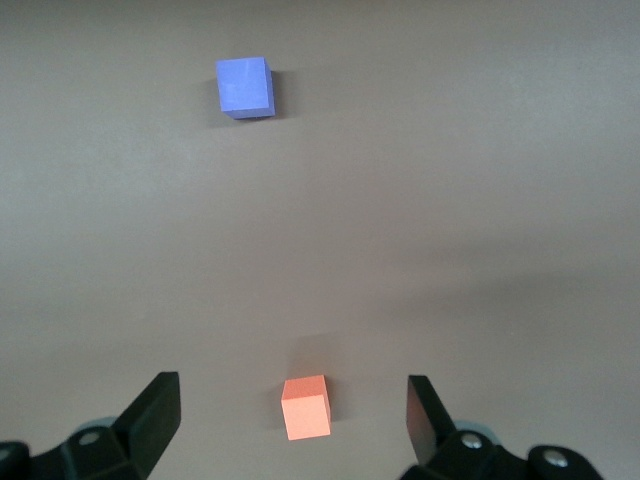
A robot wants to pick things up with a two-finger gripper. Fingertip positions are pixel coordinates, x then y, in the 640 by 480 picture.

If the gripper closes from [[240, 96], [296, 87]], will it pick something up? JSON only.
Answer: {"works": false, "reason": "finger_hits_object"}

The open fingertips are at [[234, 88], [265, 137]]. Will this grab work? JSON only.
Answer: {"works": false, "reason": "finger_hits_object"}

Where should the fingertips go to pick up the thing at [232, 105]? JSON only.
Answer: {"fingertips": [[216, 94], [278, 87]]}

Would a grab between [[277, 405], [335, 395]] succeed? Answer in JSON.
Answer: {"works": true}

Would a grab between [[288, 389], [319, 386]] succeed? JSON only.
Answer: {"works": false, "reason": "too_narrow"}

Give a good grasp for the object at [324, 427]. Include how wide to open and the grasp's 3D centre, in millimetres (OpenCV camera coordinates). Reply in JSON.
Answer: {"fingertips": [[280, 409], [334, 401]], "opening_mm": 82, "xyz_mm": [-22, 244, 574]}

